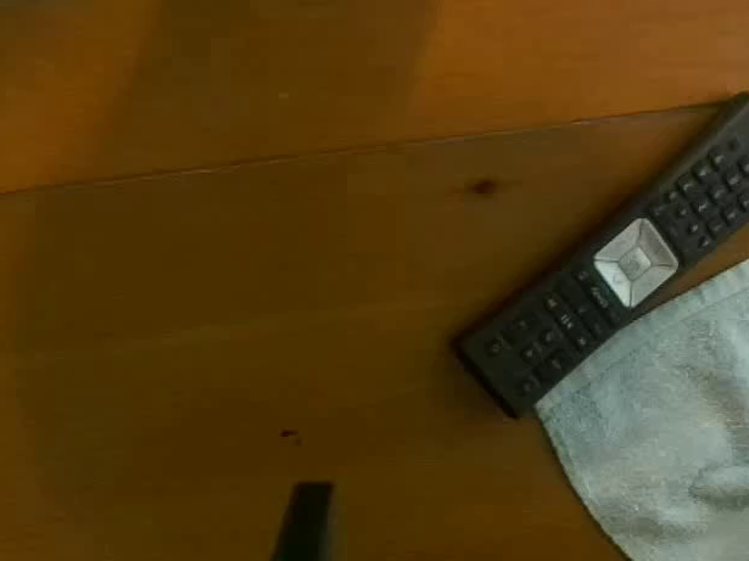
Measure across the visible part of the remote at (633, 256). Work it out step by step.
Real size ≈ 4.3 cm
Edges: (605, 223), (661, 288)
Size in pixels = √((661 − 605)² + (288 − 223)²) = 86 px
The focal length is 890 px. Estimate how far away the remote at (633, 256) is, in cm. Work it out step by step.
Distance from the camera = focal length × real size / size in pixels = 890 × 4.3 / 86 = 44.5 cm
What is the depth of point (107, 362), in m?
0.43
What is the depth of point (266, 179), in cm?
42.4
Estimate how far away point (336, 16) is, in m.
0.41
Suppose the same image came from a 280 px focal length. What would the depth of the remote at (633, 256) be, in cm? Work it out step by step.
Distance from the camera = focal length × real size / size in pixels = 280 × 4.3 / 86 = 14.0 cm
